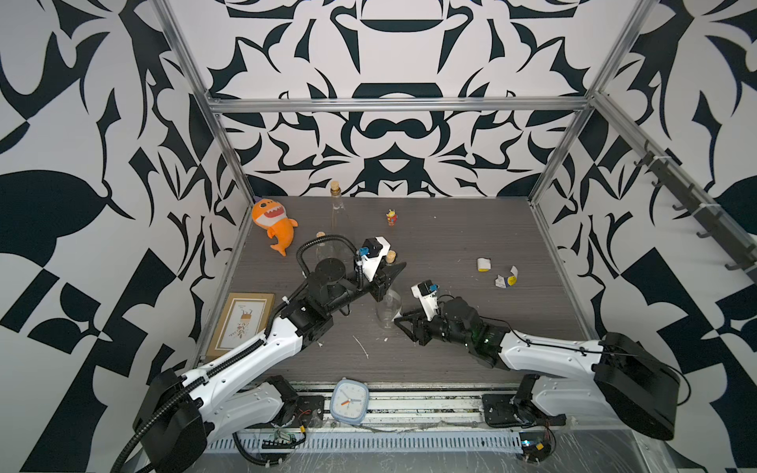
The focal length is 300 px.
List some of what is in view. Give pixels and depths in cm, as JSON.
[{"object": "clear glass bottle with cork", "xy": [337, 226], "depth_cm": 90.6}, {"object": "white slotted cable duct", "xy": [435, 441], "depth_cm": 72.1}, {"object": "green circuit board", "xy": [536, 446], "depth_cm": 72.0}, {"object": "orange shark plush toy", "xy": [280, 227], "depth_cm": 106.3}]
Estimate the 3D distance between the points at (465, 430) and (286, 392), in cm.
44.3
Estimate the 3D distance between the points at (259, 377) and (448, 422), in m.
0.501
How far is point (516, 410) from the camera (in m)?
0.731
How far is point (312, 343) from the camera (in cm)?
56.3
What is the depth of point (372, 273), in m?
0.614
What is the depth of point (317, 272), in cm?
54.8
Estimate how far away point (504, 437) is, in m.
0.723
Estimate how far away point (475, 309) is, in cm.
62.7
